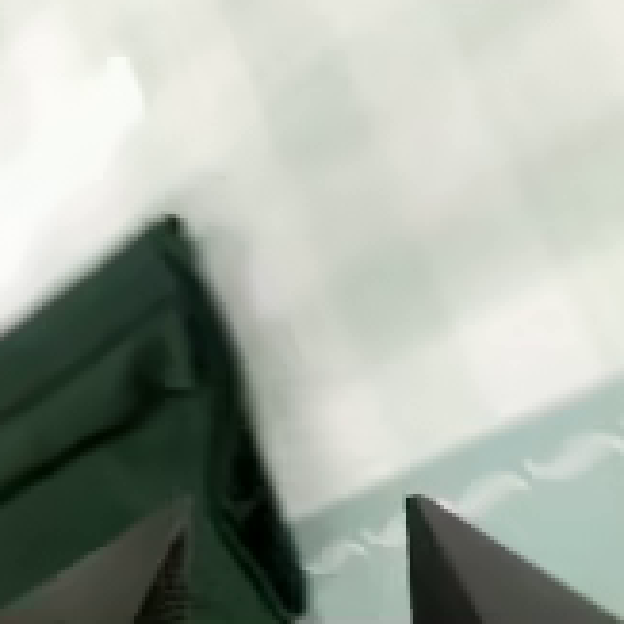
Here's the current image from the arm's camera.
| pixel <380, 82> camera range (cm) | 32.5 |
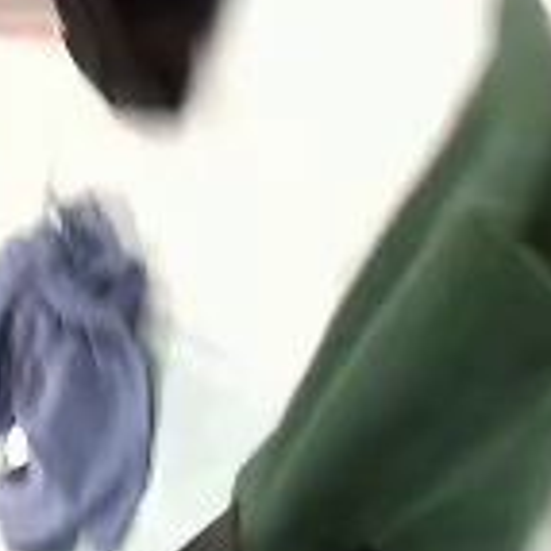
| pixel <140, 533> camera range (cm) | 66.8 |
